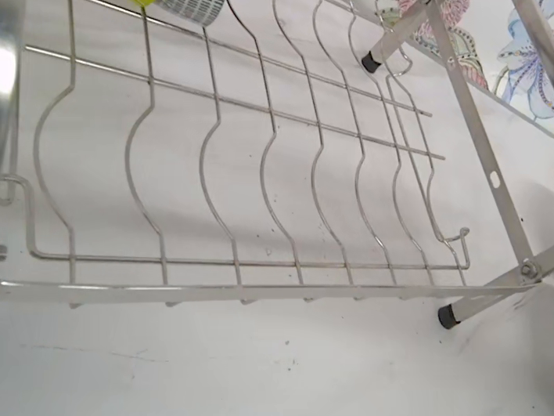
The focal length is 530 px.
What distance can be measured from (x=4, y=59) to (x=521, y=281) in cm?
30.5

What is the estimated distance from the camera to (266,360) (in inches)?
11.29

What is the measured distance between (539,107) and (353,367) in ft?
1.824

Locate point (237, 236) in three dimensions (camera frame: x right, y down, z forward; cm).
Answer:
(-2.1, 1.6, 31.4)

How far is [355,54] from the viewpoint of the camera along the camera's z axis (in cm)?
47.6

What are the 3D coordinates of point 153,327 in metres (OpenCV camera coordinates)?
(-0.057, 0.054, 0.263)

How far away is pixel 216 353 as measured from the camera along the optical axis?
27.3 cm

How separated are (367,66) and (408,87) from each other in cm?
5.7

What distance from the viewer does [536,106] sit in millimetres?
706

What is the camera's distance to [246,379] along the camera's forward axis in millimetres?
276

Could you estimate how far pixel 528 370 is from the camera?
41.2cm

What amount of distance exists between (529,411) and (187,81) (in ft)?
1.120

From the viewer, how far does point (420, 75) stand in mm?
533

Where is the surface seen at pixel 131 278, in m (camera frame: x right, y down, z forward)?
(-0.069, 0.032, 0.269)

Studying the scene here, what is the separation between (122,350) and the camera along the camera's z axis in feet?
0.822

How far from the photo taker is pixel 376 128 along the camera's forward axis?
44.4cm

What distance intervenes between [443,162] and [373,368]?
0.229 m

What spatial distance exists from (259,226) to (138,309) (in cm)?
9.1
